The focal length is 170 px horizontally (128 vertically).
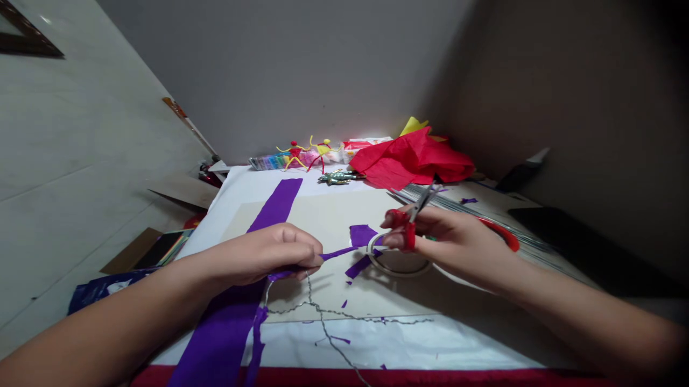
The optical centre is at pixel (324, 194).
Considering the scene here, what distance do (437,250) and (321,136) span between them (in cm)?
55.0

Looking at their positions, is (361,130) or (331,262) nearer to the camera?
(331,262)

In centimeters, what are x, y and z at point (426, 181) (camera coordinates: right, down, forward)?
(24.3, -4.0, 40.0)

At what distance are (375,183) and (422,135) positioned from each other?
19.1 cm

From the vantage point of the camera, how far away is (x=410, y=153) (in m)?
0.414

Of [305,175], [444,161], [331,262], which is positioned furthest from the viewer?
[305,175]

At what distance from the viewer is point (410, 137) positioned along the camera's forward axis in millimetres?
420

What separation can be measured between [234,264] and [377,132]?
60.3cm

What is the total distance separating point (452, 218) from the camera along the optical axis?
0.150 meters

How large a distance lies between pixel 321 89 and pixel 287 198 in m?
0.515

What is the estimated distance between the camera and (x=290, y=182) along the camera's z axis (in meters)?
0.484

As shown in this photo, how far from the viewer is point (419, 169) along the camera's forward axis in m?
0.410

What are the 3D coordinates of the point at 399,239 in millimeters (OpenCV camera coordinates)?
(71, 58, 159)

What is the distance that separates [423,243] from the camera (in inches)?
6.15

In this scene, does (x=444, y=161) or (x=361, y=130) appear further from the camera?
(x=361, y=130)

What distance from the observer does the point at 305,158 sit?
554mm

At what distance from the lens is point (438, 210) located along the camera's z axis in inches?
6.23

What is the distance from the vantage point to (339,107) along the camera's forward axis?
557mm

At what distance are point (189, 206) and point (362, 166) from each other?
1654mm

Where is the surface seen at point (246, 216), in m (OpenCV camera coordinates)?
(-0.170, 0.066, 0.369)

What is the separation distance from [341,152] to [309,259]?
0.470 meters

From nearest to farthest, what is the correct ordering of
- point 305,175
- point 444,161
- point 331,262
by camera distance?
point 331,262 → point 444,161 → point 305,175
